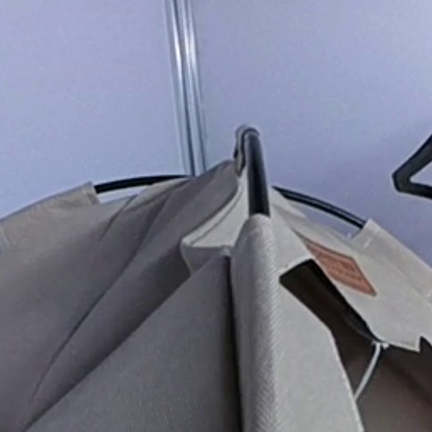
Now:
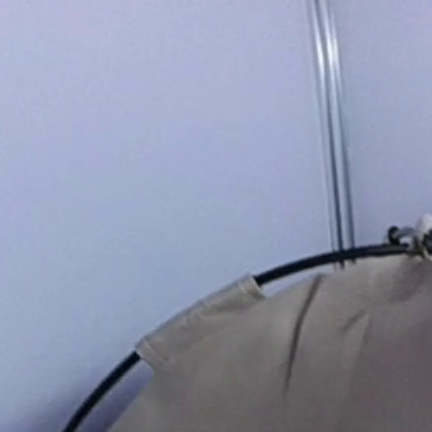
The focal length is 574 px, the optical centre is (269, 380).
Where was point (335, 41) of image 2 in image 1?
[193, 35]
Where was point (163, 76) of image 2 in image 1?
[16, 78]
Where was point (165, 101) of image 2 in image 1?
[17, 103]
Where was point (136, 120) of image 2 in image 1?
out of view
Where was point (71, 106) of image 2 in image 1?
out of view
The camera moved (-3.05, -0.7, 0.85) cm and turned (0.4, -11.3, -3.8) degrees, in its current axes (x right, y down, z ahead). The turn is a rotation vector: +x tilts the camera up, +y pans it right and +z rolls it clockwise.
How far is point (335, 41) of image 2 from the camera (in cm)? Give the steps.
Match in image 1: (193, 35)
Lens distortion: too large to triangulate
Depth by eye ~ 76.6 cm
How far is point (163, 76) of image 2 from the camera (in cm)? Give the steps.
Match in image 1: (16, 78)
Lens distortion: too large to triangulate
Depth by eye ~ 55.5 cm
